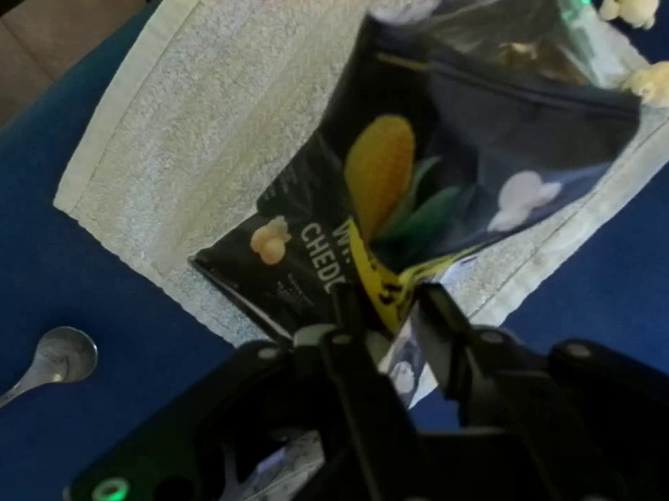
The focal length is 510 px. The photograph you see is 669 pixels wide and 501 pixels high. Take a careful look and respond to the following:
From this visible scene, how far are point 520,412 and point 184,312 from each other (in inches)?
8.41

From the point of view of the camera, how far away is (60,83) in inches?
9.42

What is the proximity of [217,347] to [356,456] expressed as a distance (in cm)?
21.2

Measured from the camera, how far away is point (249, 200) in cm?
25.5

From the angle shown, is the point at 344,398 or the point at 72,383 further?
the point at 72,383

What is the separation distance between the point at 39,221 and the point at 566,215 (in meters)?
0.269

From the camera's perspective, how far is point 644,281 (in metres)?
0.274

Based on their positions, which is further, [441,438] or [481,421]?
[481,421]

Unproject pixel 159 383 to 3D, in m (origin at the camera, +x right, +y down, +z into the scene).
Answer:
(-0.102, 0.077, 0.289)

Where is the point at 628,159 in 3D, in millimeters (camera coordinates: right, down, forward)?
(139, -43, 255)

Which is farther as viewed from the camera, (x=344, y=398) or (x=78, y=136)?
(x=78, y=136)

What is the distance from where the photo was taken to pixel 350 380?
0.338 ft

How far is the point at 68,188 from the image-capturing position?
252 millimetres

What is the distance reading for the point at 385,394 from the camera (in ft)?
0.325

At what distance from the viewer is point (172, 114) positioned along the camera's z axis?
0.241m

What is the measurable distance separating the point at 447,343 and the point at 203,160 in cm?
15.7

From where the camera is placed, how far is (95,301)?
27.3cm
